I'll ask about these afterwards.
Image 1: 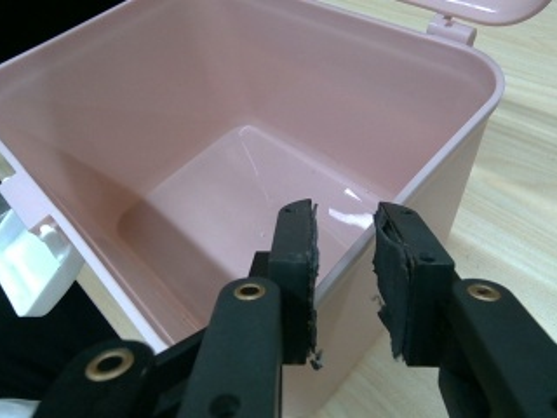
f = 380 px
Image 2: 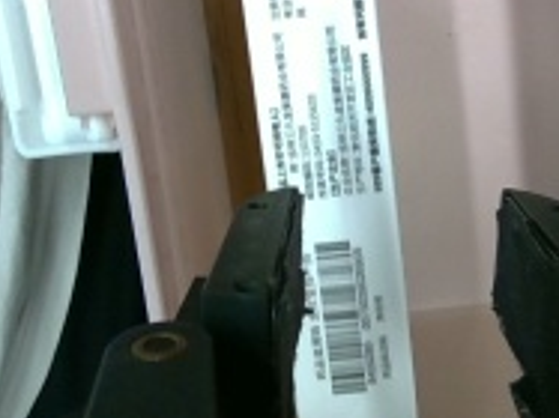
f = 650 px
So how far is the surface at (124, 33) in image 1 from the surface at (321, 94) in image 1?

about 126 millimeters

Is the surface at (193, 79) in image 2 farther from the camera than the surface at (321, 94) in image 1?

nope

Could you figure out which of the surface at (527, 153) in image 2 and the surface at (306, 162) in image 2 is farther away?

the surface at (527, 153) in image 2

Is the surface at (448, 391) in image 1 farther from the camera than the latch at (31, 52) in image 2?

nope

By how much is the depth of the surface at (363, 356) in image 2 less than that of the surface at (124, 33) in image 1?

88 millimeters

